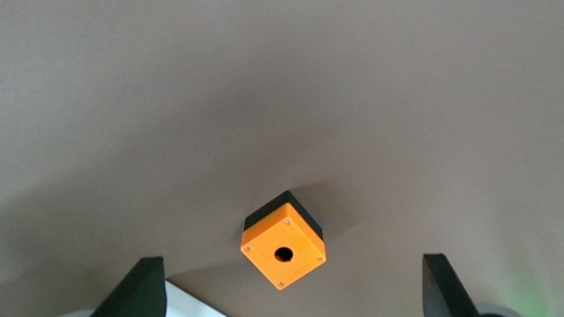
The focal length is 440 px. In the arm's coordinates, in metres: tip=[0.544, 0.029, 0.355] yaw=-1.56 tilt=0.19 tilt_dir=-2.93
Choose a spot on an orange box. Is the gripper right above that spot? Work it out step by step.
Orange box: at (283, 243)
Spot straight below the gripper: (297, 62)
Error right in the image ≈ -0.021 m
Error up in the image ≈ -0.203 m
Image right, in the arm's axes = (cos(yaw), sin(yaw)) = (cos(-1.56), sin(-1.56)) = (0.011, -1.000)
Image up, in the arm's axes = (-sin(yaw), cos(yaw)) = (1.000, 0.011)
Move = error right × image right + error up × image up = -0.021 × (0.011, -1.000) + (-0.203) × (1.000, 0.011) = (-0.203, 0.019) m
New position = tip + move = (0.544, 0.029) + (-0.203, 0.019) = (0.341, 0.048) m
Length of the move = √((-0.203)² + 0.019²) = 0.204 m
Lined up (within 0.02 m)? 0.204 ≥ 0.02, so no
